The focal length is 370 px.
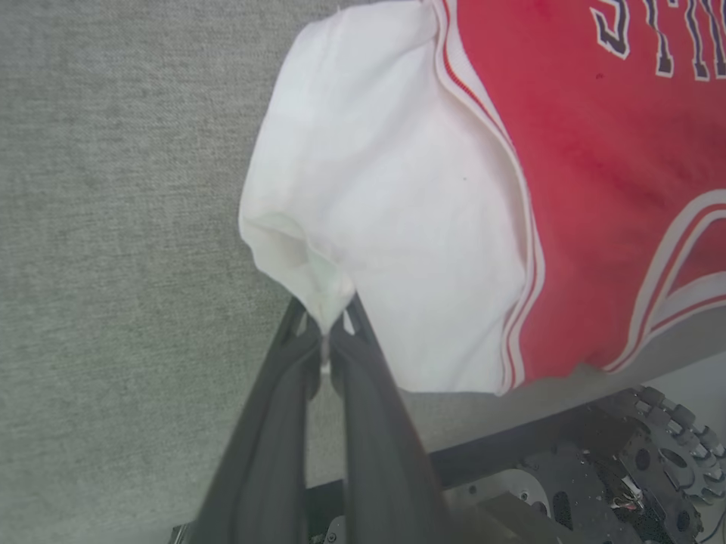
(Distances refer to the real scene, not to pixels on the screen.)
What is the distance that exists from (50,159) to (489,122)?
0.513 ft

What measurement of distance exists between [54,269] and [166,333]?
4.0 centimetres

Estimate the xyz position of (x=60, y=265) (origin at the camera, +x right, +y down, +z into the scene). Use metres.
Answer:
(-0.096, -0.002, 0.109)

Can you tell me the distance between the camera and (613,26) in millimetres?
177

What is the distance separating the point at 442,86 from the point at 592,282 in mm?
108

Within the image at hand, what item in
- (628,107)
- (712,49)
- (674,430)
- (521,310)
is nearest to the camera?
(521,310)

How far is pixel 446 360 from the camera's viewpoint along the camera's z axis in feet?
0.479

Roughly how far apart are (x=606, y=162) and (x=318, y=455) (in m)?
0.176

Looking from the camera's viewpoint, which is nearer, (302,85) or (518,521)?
(302,85)

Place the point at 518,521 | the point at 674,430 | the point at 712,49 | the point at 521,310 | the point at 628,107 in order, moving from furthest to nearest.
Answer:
the point at 674,430 > the point at 518,521 > the point at 712,49 > the point at 628,107 > the point at 521,310

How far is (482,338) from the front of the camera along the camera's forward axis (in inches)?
5.92

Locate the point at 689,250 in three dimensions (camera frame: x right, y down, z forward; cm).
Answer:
(16.3, -1.1, 18.9)

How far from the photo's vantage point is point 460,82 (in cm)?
14.3

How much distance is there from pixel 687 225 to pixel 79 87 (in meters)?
0.268

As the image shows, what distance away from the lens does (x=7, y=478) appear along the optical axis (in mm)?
107

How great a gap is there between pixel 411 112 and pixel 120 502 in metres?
0.173

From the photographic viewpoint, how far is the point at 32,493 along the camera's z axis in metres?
0.110

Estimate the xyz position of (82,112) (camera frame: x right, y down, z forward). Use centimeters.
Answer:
(-9.0, -5.1, 10.9)

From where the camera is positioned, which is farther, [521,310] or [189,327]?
[521,310]

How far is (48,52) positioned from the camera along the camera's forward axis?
105 mm

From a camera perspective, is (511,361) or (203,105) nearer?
(203,105)

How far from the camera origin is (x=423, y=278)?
0.141 meters

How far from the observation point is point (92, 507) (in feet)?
0.385
